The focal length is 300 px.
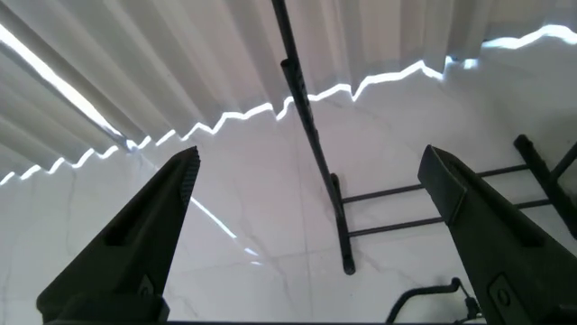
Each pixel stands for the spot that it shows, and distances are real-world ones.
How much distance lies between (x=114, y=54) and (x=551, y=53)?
1888 millimetres

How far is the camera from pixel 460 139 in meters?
1.193

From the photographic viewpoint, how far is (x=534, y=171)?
103.4 cm

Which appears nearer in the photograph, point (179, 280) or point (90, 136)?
point (179, 280)

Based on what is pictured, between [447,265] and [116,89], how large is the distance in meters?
1.540

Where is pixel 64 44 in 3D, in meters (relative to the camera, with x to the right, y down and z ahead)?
(-0.888, -0.476, 1.160)

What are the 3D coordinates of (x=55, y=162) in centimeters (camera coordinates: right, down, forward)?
(-138.7, -0.3, 174.2)

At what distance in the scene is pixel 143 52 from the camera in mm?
1246

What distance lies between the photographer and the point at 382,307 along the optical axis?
0.940 meters

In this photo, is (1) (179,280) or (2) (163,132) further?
(2) (163,132)

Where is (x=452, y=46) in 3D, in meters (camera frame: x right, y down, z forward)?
(0.780, -0.550, 1.366)

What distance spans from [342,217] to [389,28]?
845 millimetres

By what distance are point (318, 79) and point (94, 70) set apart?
3.375 ft

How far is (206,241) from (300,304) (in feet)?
1.560

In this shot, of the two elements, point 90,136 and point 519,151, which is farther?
point 90,136

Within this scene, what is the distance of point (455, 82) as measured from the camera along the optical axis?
1.343 metres

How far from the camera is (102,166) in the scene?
1.645 m

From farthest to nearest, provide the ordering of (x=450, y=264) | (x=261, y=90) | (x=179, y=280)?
(x=261, y=90) > (x=179, y=280) > (x=450, y=264)

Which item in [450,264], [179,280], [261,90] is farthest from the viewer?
[261,90]

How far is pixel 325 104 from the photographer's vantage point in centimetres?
148.0

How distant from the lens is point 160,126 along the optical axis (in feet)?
5.170

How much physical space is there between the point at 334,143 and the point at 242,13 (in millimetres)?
663

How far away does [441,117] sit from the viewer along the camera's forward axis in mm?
1268
